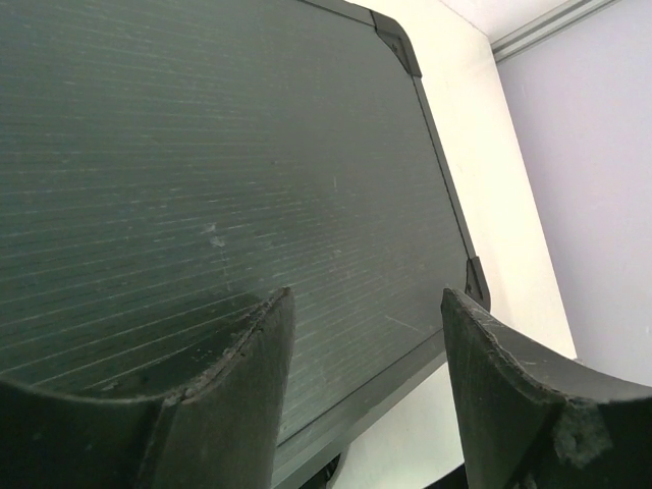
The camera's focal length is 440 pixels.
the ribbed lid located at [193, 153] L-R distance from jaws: 0.062 metres to the left
